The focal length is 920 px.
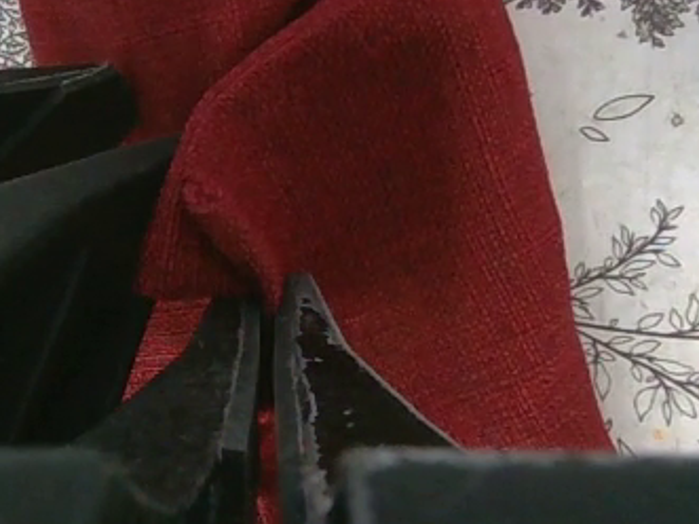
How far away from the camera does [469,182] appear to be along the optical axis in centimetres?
14.2

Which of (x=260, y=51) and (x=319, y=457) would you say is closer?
(x=319, y=457)

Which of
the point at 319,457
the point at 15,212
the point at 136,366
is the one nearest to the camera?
the point at 319,457

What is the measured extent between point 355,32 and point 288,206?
0.091ft

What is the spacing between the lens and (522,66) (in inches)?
5.82

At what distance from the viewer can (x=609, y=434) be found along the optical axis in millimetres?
164

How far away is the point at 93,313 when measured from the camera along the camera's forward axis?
12.3cm

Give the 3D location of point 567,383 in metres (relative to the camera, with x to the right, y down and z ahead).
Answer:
(0.035, 0.019, 0.153)

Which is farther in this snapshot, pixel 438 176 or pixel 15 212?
pixel 438 176

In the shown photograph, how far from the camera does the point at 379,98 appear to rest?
13.7 centimetres

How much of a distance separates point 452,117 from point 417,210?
0.015 m

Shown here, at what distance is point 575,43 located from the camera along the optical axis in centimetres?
15.0

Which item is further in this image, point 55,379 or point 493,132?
point 493,132

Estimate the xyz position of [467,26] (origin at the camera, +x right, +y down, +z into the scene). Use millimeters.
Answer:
(18, -36, 137)

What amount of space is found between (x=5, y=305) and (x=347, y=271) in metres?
0.057

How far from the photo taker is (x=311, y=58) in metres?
0.133

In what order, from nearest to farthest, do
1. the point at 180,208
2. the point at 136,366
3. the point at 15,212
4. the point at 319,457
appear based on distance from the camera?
the point at 319,457 < the point at 15,212 < the point at 180,208 < the point at 136,366

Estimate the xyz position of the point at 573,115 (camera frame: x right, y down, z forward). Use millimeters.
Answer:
(37, -25, 153)

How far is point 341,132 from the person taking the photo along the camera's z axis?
13.8 cm

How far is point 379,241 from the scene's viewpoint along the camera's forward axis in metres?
0.144

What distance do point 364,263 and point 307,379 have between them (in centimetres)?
4.8

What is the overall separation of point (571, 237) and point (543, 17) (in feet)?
0.122
